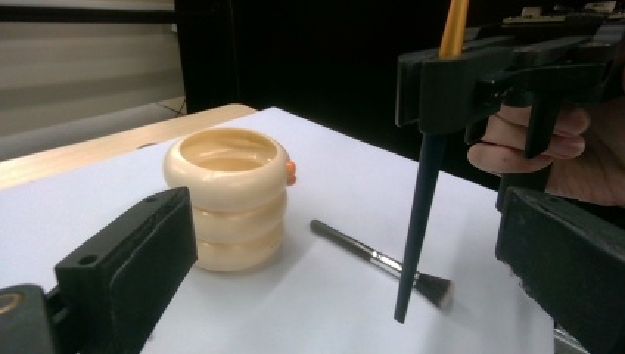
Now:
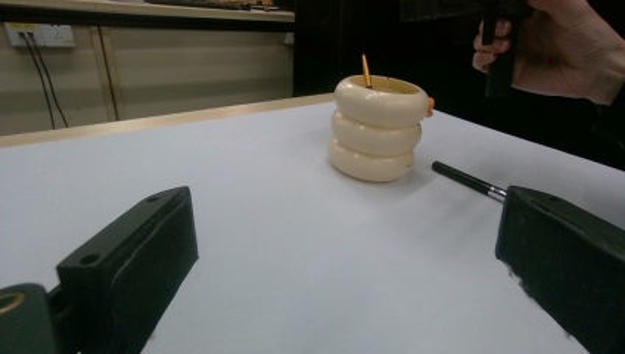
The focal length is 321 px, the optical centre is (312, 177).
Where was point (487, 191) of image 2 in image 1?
[369, 257]
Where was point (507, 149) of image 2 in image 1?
[395, 179]
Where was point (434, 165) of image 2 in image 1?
[311, 225]
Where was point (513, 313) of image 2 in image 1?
out of view
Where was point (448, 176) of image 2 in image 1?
[328, 238]
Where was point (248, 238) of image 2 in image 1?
out of view
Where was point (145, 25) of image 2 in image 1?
out of view
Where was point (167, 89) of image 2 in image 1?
[14, 93]
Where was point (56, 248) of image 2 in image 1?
out of view
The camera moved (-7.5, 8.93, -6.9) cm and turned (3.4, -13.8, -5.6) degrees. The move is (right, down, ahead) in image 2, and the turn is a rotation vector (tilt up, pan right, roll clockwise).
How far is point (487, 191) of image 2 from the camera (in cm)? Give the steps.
In image 1: (369, 257)
Lens distortion: small
Without the rotation = (369, 257) rotated by (-3.4, 13.8, 5.6) degrees = (446, 294)
Disparity in y = 294 - 191 = 103 px
Pixels from centre = 294 - 177 = 117 px
Depth = (focal length * move down - pixels from centre * move ahead) / disparity = (321 * 8.93 - 117 * (-6.9)) / 103 = (2866.53 - (-807.3)) / 103 = 3673.83 / 103 = 35.7 cm
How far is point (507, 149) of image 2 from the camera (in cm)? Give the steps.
In image 1: (395, 179)
Lens distortion: small
Without the rotation = (395, 179) rotated by (-3.4, 13.8, 5.6) degrees = (483, 212)
Disparity in y = 212 - 149 = 63 px
Pixels from centre = 212 - 177 = 35 px
Depth = (focal length * move down - pixels from centre * move ahead) / disparity = (321 * 8.93 - 35 * (-6.9)) / 63 = (2866.53 - (-241.5)) / 63 = 3108.03 / 63 = 49.3 cm
